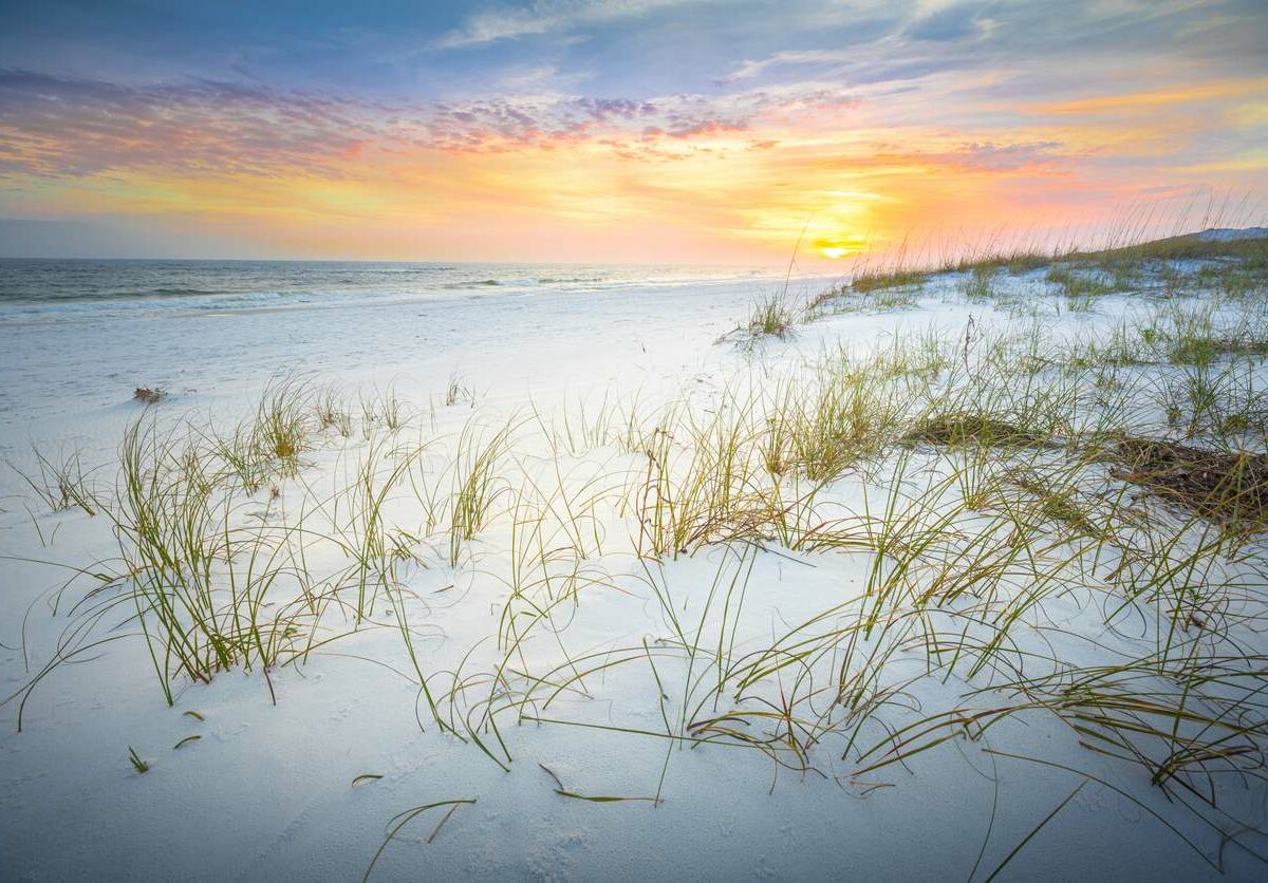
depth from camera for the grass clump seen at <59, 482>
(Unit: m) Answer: 2.28
